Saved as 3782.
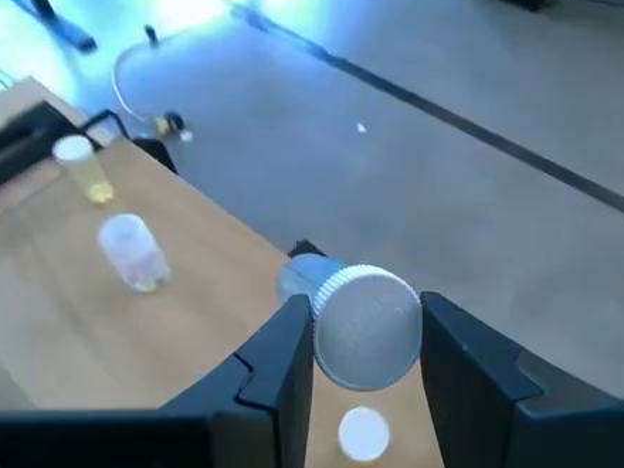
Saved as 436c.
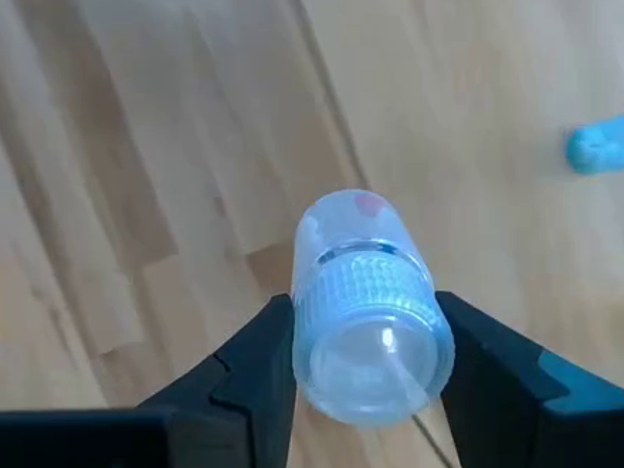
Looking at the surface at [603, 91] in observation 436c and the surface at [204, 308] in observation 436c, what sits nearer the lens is the surface at [603, 91] in observation 436c.
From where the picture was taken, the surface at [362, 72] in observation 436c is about 0.20 meters away.
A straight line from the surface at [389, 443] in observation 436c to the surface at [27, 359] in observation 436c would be 0.27 meters long.
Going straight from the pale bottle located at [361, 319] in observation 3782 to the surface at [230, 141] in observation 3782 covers 1.77 meters.
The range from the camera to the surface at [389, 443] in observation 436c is 0.36 meters.
